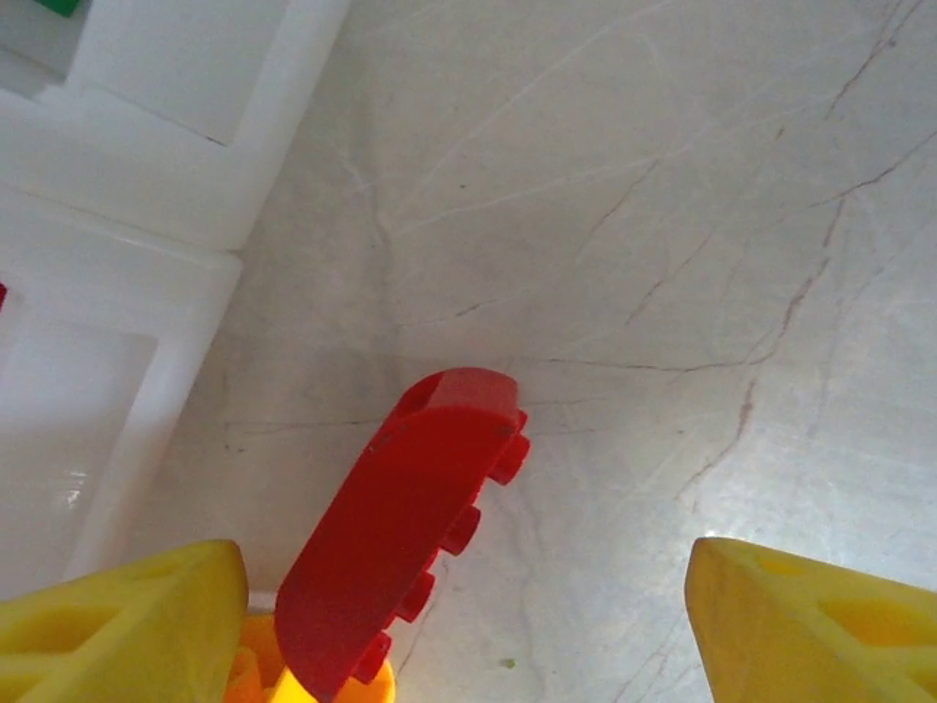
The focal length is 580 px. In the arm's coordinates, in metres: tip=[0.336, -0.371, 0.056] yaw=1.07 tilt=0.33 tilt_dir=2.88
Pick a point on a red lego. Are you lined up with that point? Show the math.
Red lego: at (401, 508)
Spot straight below the gripper: (468, 544)
Offset right in the image ~ -0.011 m
Offset up in the image ~ 0.010 m
Image right, in the arm's axes = (cos(yaw), sin(yaw)) = (cos(1.07), sin(1.07)) = (0.480, 0.877)
Image up, in the arm's axes = (-sin(yaw), cos(yaw)) = (-0.877, 0.480)
Move = offset right * image right + offset up * image up = -0.011 * (0.480, 0.877) + 0.010 * (-0.877, 0.480) = (-0.014, -0.005) m
Goal = tip + move = (0.336, -0.371) + (-0.014, -0.005) = (0.322, -0.376) m
Length of the move = sqrt((-0.014)**2 + (-0.005)**2) = 0.015 m
Lined up (within 0.02 m)? 0.015 < 0.02, so yes
